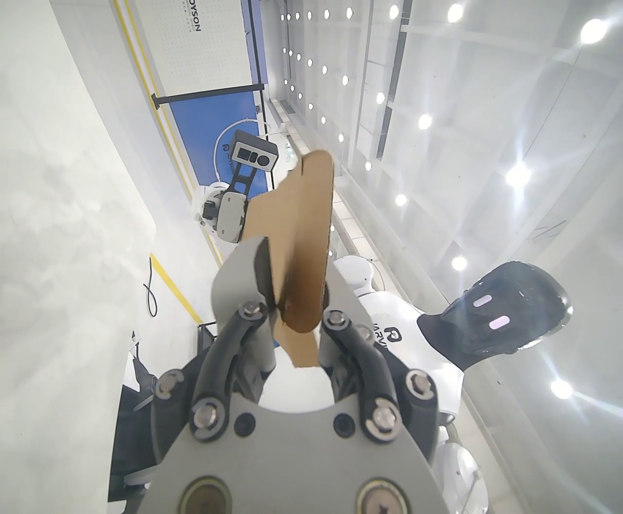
Question: what is distance between the cardboard @ (297, 258) and the point at (406, 328)
No need to be exact. Use a full sentence.
Answer: A straight line from the cardboard @ (297, 258) to the point at (406, 328) would be 17 inches long.

Question: How far apart, point to point, are the point at (452, 221) and the point at (363, 266)? No need to be exact. Use a full sentence.
Answer: The distance separating the point at (452, 221) and the point at (363, 266) is roughly 152 inches.

Question: checking depth order, the cardboard @ (297, 258) or the point at (363, 266) nearer the camera? Use a full sentence.
Answer: Looking at the cardboard @ (297, 258) and the point at (363, 266), the camera sits closer to the cardboard @ (297, 258).

